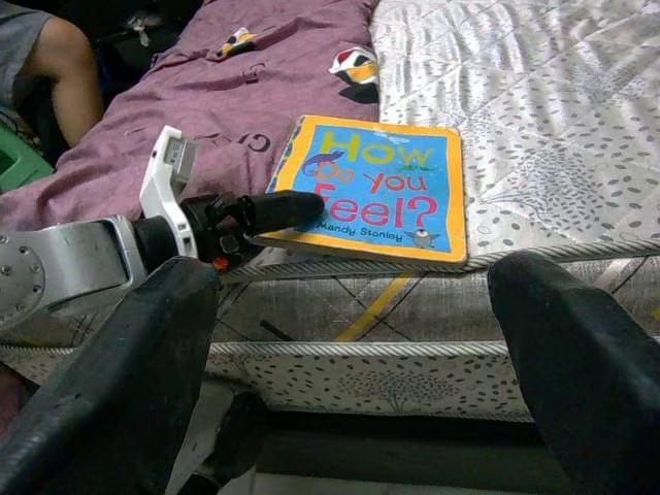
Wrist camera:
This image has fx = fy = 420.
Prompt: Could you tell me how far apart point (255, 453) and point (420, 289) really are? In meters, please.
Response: 0.256 meters or so.

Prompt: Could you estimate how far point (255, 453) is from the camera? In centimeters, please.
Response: Roughly 42.7 centimeters.

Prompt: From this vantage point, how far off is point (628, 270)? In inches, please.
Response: Close to 10.8 inches.

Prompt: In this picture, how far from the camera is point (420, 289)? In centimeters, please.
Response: About 31.1 centimeters.

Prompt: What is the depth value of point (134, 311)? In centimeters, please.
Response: Approximately 6.8 centimeters.

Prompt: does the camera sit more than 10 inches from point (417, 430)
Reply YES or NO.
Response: YES

